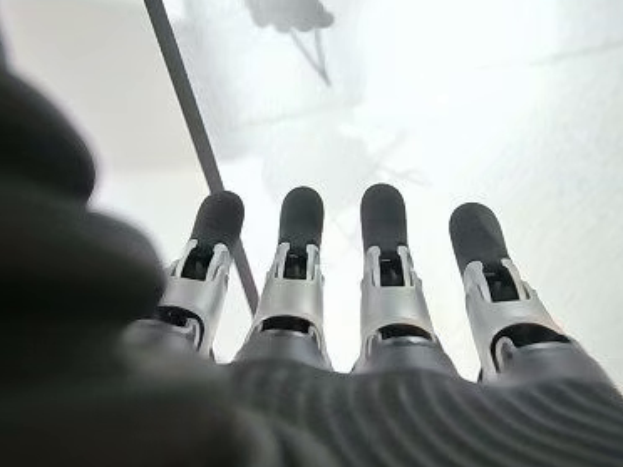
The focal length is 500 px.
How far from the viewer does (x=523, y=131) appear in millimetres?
553

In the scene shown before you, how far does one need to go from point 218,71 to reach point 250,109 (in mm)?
56

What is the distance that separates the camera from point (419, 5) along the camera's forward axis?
1.669ft

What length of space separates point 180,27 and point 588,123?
1.506 ft

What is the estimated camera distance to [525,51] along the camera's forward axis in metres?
0.516

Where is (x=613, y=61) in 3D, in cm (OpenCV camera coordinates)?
(30.8, -17.6, 50.8)

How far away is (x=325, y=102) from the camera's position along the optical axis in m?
0.567

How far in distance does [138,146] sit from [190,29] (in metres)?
0.187

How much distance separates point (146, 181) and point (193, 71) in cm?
18.5

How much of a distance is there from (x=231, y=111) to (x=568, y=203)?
1.336 ft

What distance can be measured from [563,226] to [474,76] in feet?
0.698

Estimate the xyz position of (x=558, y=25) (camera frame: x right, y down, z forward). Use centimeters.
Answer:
(24.9, -21.1, 50.1)

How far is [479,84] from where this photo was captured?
1.762ft

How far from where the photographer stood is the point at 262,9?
20.77 inches

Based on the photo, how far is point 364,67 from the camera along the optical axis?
544 mm

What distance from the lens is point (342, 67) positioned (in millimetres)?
546

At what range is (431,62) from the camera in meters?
0.533

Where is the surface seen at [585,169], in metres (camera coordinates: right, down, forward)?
(0.306, -0.072, 0.564)
